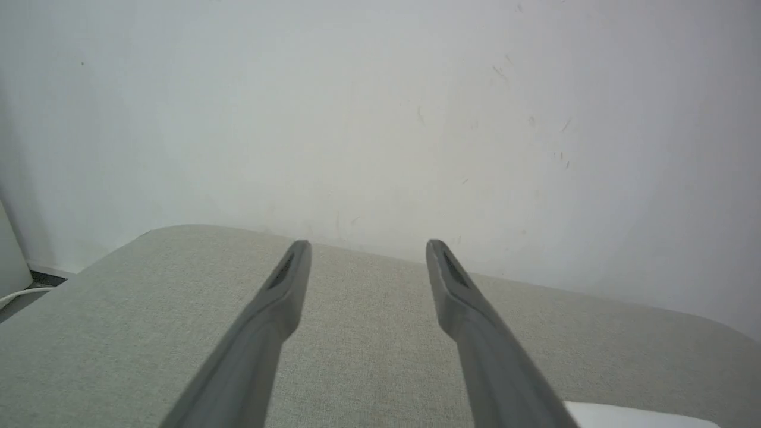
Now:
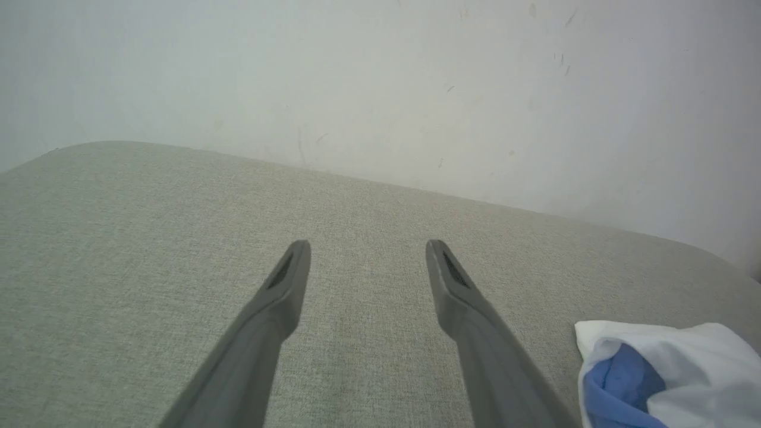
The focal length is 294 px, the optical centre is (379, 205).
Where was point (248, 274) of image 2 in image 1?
[308, 348]
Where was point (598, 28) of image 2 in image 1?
[591, 128]
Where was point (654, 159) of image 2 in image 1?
[664, 233]
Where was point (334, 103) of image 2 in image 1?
[367, 191]
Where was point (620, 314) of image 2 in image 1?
[617, 390]
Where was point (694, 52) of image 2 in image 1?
[684, 141]
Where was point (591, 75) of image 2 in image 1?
[590, 164]
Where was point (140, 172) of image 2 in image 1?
[220, 257]
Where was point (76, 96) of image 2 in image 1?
[161, 185]
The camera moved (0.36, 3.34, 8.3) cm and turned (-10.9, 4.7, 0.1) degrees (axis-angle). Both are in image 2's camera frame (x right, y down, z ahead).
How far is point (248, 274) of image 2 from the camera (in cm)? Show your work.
Match in image 1: (308, 348)
Lens distortion: small
Corrected for the turn = (308, 348) rotated by (10.9, -4.7, -0.1) degrees = (288, 286)
Disparity in x = 288 - 248 = 40 px
Pixels from centre = 288 - 379 = -91 px
Depth = (focal length * move right - pixels from centre * move ahead) / disparity = (294 * 0.36 - (-91) * 8.3) / 40 = (105.84 - (-755.3)) / 40 = 861.14 / 40 = 21.5 cm
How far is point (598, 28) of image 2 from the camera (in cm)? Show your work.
Match in image 1: (591, 128)
Lens distortion: too large to triangulate
Estimated depth ≈ 43.6 cm
